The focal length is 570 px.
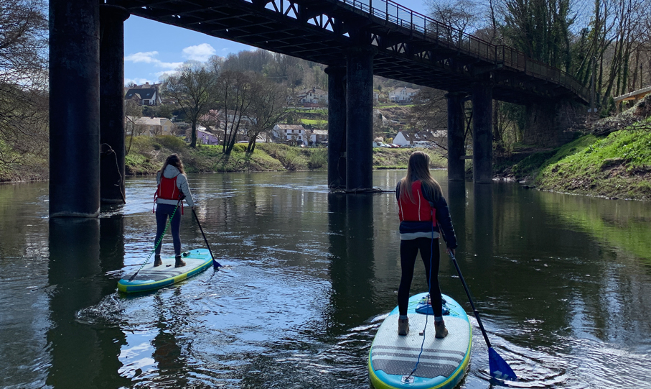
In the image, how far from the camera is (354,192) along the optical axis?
1129 inches

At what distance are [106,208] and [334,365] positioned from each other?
15.8 meters

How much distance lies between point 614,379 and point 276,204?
58.9 feet

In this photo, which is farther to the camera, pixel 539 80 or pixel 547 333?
pixel 539 80

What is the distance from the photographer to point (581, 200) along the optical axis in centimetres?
2515

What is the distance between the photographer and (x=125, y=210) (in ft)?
62.0

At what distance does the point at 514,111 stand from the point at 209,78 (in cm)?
3156

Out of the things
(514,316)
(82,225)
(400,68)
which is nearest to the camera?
(514,316)

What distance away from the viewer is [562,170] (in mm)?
34505

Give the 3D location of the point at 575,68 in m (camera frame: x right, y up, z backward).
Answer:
(22.72, 11.46, -53.25)

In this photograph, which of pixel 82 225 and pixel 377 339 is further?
pixel 82 225

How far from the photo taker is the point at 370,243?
12.8m

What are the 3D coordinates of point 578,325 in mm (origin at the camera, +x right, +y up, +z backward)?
(2856, -1476, -6759)

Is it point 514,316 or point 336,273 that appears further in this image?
point 336,273

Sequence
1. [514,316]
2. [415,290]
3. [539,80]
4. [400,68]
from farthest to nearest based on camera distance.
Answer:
[539,80], [400,68], [415,290], [514,316]

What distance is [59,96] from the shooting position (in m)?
15.2

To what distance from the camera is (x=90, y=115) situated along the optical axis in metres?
15.6

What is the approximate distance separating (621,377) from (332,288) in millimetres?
4005

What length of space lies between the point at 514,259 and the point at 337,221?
6.99 m

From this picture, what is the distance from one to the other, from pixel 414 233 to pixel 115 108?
16658 mm

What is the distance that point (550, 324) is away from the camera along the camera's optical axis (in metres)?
6.75

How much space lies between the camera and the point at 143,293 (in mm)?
7718

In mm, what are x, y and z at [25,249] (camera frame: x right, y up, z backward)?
(-5919, -1095, -10986)
